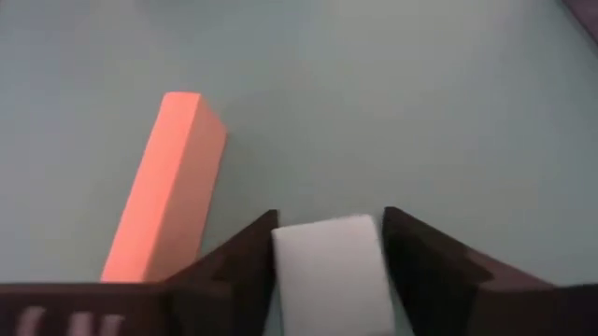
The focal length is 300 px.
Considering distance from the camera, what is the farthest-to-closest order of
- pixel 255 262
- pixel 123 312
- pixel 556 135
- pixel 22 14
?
pixel 22 14 → pixel 556 135 → pixel 255 262 → pixel 123 312

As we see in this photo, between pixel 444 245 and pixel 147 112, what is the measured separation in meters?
0.129

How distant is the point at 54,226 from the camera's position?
0.404ft

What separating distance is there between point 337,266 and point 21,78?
0.183 metres

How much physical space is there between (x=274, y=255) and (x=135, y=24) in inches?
5.64

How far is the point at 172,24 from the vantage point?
0.152 meters

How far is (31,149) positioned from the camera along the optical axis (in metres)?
0.138

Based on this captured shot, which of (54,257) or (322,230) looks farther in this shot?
(54,257)

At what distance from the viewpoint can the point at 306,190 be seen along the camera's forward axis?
0.114m

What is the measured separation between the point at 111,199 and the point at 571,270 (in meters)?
0.166

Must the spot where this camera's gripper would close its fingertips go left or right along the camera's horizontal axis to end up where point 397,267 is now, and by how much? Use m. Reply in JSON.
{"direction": "right", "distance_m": 0.019}

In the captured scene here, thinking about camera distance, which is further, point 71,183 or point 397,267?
point 71,183

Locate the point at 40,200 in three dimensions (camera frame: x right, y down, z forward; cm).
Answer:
(-11.1, 1.3, 12.8)

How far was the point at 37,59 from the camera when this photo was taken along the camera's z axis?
0.157 meters

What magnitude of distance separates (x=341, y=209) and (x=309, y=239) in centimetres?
2.2

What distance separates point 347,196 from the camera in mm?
111

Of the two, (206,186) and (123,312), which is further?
(206,186)

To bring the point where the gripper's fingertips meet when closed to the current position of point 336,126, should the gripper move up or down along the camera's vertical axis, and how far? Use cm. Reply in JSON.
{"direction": "up", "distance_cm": 3.6}

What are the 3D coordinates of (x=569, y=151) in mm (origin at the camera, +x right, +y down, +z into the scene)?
(94, -6, 105)

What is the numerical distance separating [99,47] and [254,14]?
82 millimetres

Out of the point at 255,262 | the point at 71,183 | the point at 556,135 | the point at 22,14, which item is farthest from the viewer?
the point at 22,14

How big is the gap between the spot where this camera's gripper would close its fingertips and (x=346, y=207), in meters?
0.008

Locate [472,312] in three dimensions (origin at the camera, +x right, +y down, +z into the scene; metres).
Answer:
(0.034, 0.028, 0.060)

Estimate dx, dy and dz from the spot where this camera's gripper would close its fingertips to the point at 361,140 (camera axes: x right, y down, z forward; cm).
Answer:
(1.3, -3.0, 0.8)

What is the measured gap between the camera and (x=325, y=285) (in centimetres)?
8.8

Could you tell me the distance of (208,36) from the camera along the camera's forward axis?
0.146 metres

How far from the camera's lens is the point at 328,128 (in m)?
0.121
